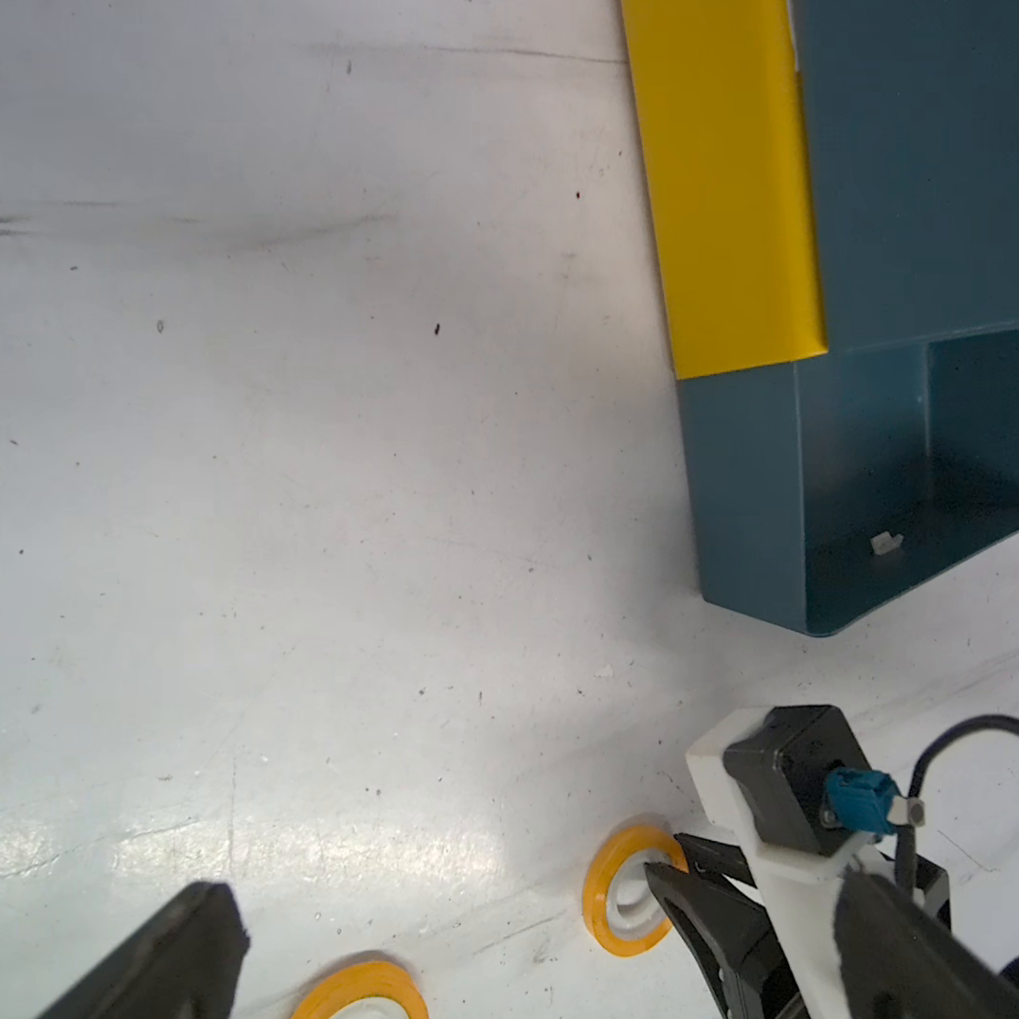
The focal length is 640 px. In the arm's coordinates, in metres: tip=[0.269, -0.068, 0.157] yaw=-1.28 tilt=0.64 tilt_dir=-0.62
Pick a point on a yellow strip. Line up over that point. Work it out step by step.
Yellow strip: pixel (717, 86)
Spot straight below the gripper: (301, 663)
Gap right in the picture ≈ 0.131 m
Gap up in the picture ≈ 0.182 m
Picture right, in the arm's axes = (cos(yaw), sin(yaw)) = (cos(-1.28), sin(-1.28)) = (0.287, -0.958)
Picture up, in the arm's axes = (-sin(yaw), cos(yaw)) = (0.958, 0.287)
Move = gap right × picture right + gap up × picture up = 0.131 × (0.287, -0.958) + 0.182 × (0.958, 0.287) = (0.212, -0.073) m
New position = tip + move = (0.269, -0.068) + (0.212, -0.073) = (0.481, -0.141) m
Length of the move = √(0.212² + (-0.073)²) = 0.224 m
Lined up already (within 0.02 m)? 0.224 ≥ 0.02, so no
